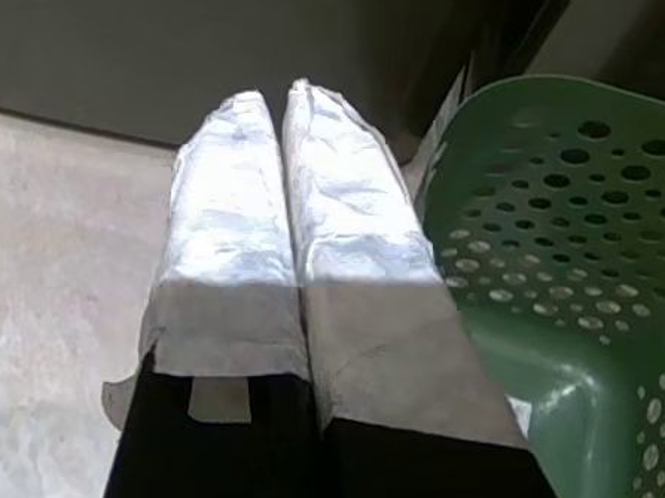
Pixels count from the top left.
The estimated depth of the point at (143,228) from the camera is 33 inches.
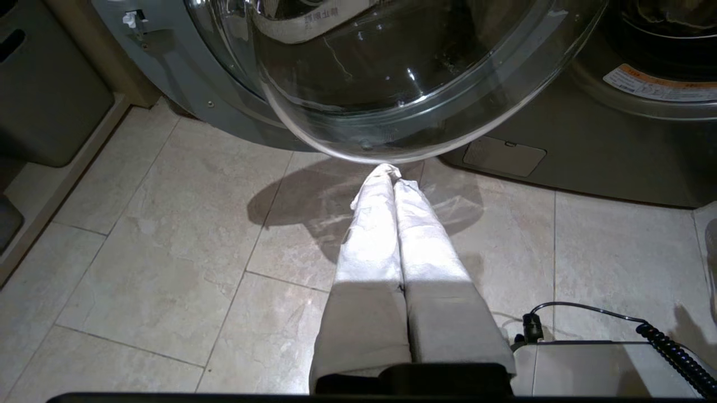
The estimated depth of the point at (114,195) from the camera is 37 inches.
